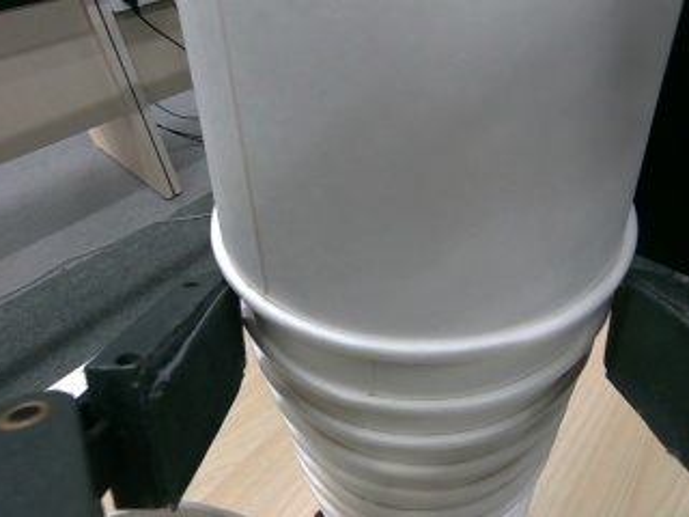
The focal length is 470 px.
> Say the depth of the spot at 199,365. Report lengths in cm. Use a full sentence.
The distance between the lens and the spot at 199,365 is 7.7 centimetres.
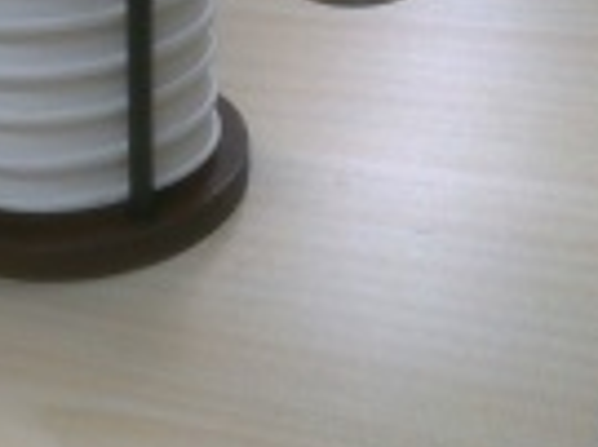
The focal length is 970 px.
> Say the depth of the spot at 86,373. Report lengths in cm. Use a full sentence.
The distance between the lens and the spot at 86,373 is 22.8 centimetres.
